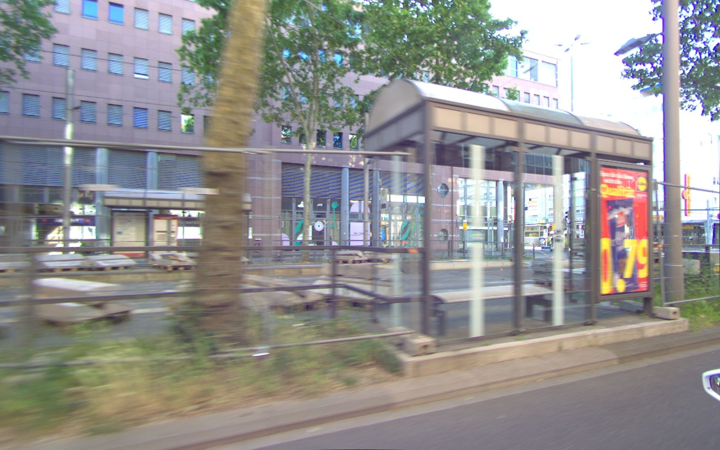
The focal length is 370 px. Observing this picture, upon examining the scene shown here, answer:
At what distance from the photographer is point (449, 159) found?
19.3ft

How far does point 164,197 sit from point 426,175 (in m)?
13.2

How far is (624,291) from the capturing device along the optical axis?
5.21 metres

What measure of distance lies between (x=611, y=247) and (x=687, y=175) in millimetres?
63280

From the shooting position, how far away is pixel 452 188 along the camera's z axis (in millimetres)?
34514

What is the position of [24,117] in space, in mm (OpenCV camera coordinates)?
(-19938, -6273, 21774)

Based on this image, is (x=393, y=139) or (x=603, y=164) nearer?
(x=393, y=139)

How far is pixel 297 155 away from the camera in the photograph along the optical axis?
28459mm

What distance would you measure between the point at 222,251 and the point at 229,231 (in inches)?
7.8

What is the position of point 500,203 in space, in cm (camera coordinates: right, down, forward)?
(1372, -228, 3692)

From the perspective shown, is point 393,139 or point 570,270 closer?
point 393,139

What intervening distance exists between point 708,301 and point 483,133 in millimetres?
5670

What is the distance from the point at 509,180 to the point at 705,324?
3.95 m

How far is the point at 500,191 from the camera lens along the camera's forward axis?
1508 inches

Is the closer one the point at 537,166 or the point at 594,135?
the point at 594,135

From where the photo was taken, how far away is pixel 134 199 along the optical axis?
13.7 metres

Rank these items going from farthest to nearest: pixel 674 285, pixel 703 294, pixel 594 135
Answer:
pixel 703 294 > pixel 674 285 > pixel 594 135

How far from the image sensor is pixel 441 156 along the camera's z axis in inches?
231

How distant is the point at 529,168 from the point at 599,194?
5.97 feet

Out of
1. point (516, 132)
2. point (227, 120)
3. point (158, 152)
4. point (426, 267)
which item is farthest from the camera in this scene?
point (158, 152)

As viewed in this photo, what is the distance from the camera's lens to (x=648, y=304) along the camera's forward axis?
556 centimetres

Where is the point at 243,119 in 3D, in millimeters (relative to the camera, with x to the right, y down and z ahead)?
(-1211, -1050, 3734)

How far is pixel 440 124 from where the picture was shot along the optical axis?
3.91 m
